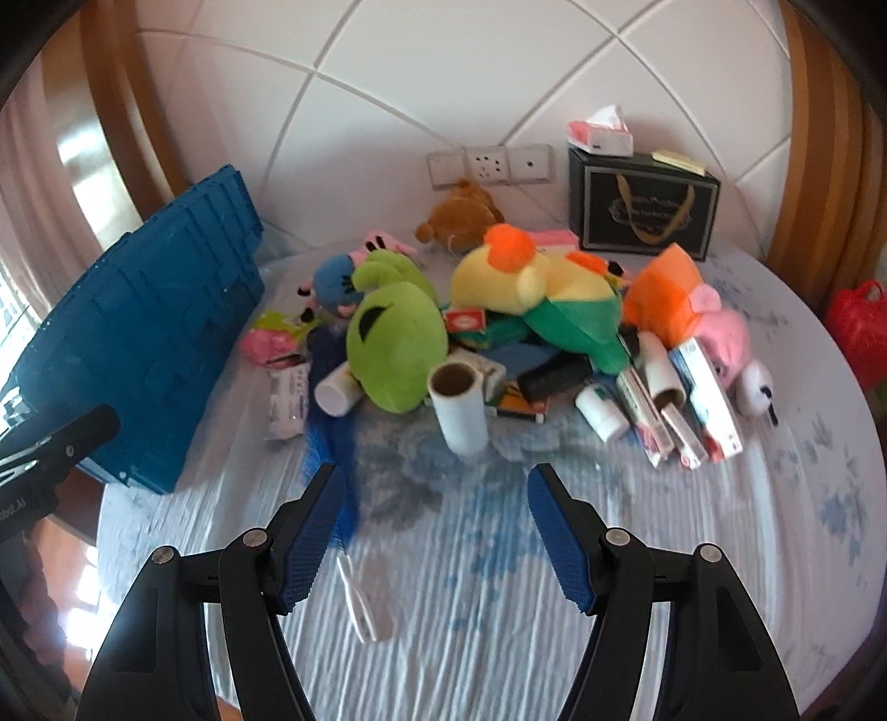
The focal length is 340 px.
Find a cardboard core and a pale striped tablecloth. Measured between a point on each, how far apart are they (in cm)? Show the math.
Cardboard core: pixel (457, 407), depth ≈ 28.9 cm
Pale striped tablecloth: pixel (500, 610), depth ≈ 24.1 cm
Difference in the image plane ≈ 17.9 cm
Depth difference = 28.9 − 24.1 = 4.8 cm
Straight-line distance = √(difference in the image plane² + depth difference²) = √(17.9² + 4.8²) = 18.5 cm
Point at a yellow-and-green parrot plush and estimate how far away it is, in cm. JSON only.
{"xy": [544, 293], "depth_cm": 29.0}
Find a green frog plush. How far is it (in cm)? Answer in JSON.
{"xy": [397, 339], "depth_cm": 31.0}
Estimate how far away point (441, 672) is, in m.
0.210
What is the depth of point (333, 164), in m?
0.616
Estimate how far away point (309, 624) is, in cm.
25.1
